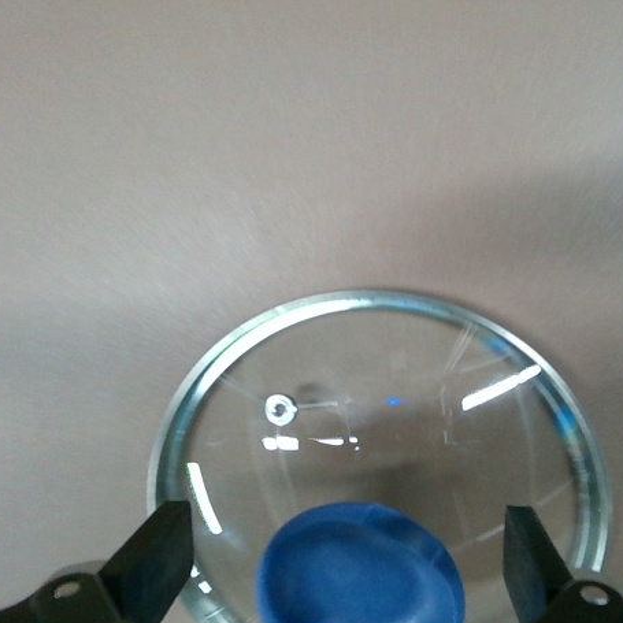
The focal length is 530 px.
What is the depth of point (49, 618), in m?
0.10
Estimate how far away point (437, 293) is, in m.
0.19
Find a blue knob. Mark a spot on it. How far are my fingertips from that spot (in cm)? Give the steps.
Where the fingertips would meet: at (348, 535), depth ≈ 16.4 cm
Blue knob: at (358, 581), depth ≈ 15.2 cm
Ahead = object depth - fingertip depth = 15.2 - 16.4 = -1.2 cm
Right of the fingertips ≈ 0.3 cm
Down from the fingertips ≈ 0.9 cm
Total distance = sqrt(ahead^2 + right^2 + down^2) = sqrt((-1.2)^2 + 0.3^2 + 0.9^2) = 1.5 cm
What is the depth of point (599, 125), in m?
0.18
